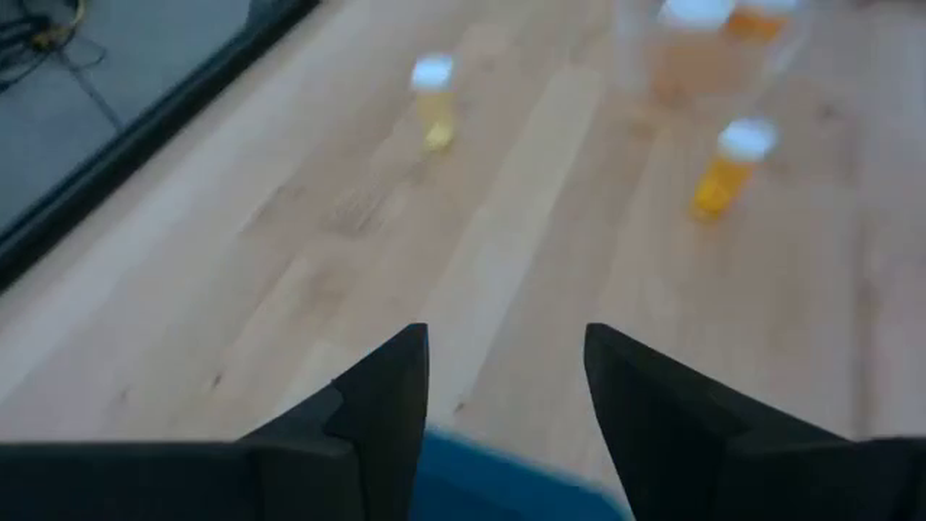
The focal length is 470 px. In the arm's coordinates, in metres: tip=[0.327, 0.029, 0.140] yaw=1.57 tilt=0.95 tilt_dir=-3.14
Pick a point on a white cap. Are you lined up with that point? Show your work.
White cap: pixel (431, 73)
Spot straight below the gripper: (491, 472)
Gap right in the picture ~ -0.033 m
Gap up in the picture ~ 0.228 m
Picture right, in the arm's axes = (cos(yaw), sin(yaw)) = (cos(1.57), sin(1.57)) = (0.001, 1.000)
Picture up, in the arm's axes = (-sin(yaw), cos(yaw)) = (-1.000, 0.001)
Move = gap right * picture right + gap up * picture up = -0.033 * (0.001, 1.000) + 0.228 * (-1.000, 0.001) = (-0.228, -0.033) m
New position = tip + move = (0.327, 0.029) + (-0.228, -0.033) = (0.099, -0.004) m
Distance to move = sqrt((-0.228)**2 + (-0.033)**2) = 0.230 m
Lined up (within 0.02 m)? 0.230 >= 0.02, so no
